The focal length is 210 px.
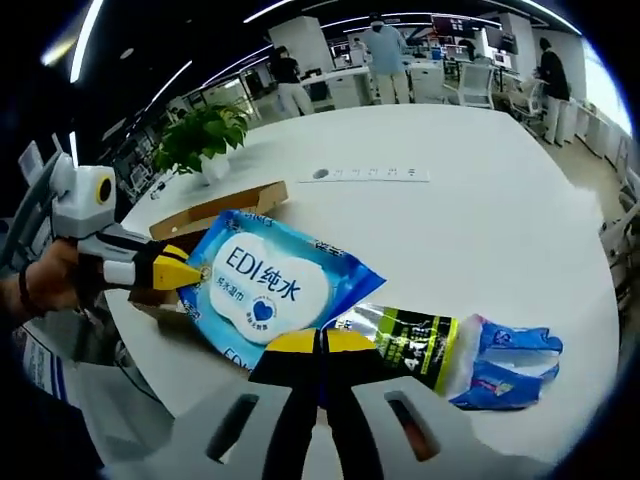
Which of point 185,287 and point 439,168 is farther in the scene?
point 439,168

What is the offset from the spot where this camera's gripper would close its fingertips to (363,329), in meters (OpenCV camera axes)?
(0.040, 0.056, 0.104)

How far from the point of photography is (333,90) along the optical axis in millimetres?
2477

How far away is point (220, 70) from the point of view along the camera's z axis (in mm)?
3942

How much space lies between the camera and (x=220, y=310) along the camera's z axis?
0.148 metres

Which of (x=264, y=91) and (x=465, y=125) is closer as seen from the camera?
(x=465, y=125)

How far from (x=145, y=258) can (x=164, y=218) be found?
2.414ft

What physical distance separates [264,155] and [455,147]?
61.9 cm

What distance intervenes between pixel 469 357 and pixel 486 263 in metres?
0.154

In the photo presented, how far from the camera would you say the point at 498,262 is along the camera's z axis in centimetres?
22.2

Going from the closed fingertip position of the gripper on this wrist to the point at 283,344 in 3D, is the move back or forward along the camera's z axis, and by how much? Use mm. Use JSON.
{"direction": "back", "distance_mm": 39}

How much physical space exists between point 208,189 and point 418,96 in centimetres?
270.5

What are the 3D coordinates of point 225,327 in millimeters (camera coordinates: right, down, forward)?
(-75, 72, 143)

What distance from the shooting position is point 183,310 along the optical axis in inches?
9.65

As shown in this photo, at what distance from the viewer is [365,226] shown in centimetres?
34.4

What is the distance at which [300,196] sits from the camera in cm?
45.7

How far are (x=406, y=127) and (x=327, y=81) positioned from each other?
2612 millimetres

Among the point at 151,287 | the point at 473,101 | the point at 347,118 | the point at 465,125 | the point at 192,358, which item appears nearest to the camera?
the point at 151,287

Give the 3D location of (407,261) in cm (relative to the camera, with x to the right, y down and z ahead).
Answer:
(12.2, 3.5, 27.8)

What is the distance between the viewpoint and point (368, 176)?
434mm

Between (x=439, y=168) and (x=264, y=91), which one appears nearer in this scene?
(x=439, y=168)

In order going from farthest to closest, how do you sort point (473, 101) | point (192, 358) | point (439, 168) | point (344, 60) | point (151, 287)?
point (344, 60) → point (473, 101) → point (439, 168) → point (192, 358) → point (151, 287)

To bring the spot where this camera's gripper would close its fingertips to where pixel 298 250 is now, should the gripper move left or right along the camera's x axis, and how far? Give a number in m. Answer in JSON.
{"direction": "left", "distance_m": 0.028}

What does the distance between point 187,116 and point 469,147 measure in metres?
0.825

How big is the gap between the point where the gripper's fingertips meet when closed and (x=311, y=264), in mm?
44

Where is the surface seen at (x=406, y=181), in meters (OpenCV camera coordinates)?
(0.172, -0.111, 0.389)

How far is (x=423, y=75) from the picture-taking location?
180.4 cm
